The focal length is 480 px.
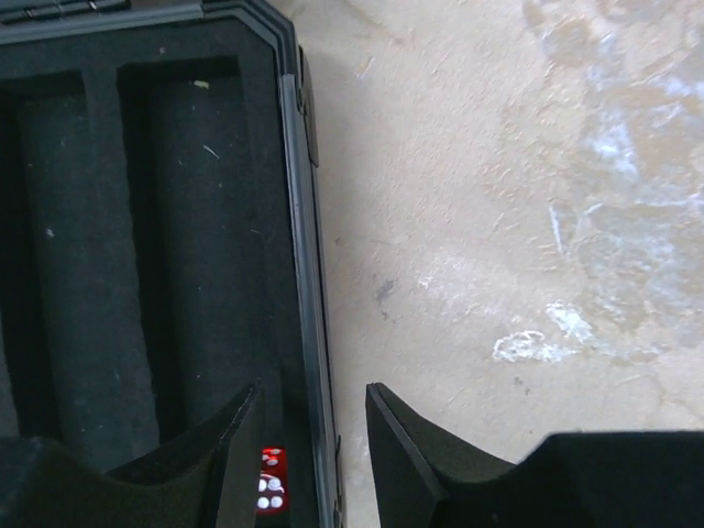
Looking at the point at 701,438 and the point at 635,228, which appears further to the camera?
the point at 635,228

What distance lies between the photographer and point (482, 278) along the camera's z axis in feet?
0.666

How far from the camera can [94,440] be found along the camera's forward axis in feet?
0.590

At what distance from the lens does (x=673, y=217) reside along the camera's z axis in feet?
0.652

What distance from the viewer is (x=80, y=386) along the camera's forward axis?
17.8cm

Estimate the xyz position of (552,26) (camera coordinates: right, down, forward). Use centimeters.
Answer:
(7.9, -9.3, 19.3)

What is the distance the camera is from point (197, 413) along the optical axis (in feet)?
0.578

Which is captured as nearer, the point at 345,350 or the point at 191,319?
the point at 191,319

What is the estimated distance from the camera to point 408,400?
20.9 cm

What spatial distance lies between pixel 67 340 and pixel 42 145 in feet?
0.242

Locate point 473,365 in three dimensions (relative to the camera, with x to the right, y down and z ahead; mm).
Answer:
(52, 44, 207)

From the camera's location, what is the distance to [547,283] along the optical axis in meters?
0.202

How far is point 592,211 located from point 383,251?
8.6 cm

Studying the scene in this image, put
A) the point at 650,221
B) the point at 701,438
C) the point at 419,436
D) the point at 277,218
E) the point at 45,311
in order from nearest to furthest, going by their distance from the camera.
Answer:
1. the point at 701,438
2. the point at 419,436
3. the point at 277,218
4. the point at 45,311
5. the point at 650,221

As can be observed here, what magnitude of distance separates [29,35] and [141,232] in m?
0.071

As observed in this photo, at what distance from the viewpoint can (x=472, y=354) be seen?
206mm
